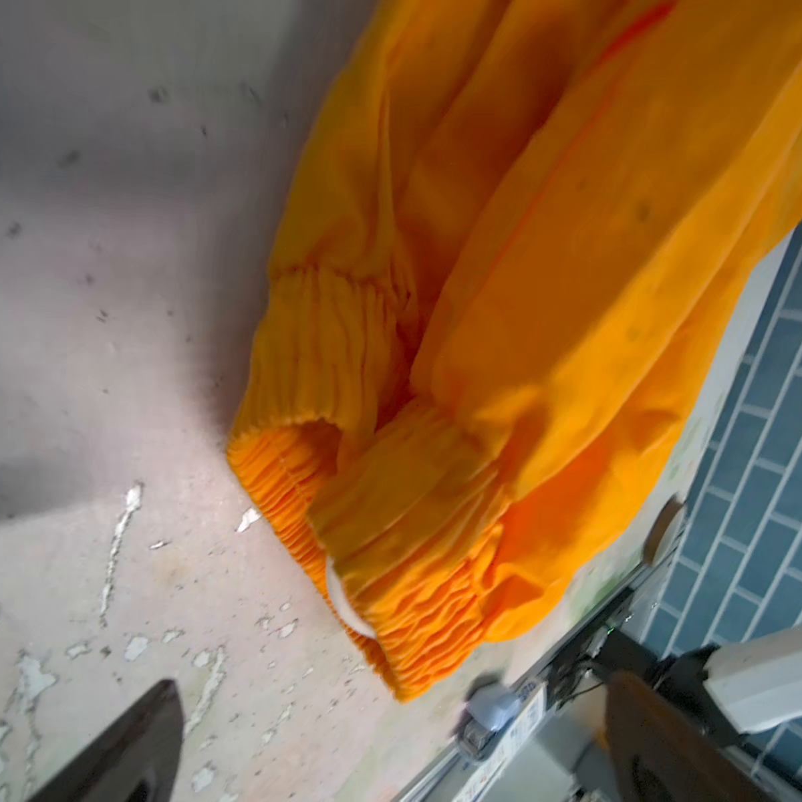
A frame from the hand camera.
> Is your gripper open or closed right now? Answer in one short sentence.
Your gripper is open.
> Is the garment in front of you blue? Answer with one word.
No
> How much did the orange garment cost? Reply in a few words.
Can't tell from the photo.
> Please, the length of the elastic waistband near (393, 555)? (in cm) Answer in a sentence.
Lengthwise, the elastic waistband near (393, 555) comes in at around 11.8 cm.
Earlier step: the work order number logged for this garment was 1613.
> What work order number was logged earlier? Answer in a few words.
Work order 1613.
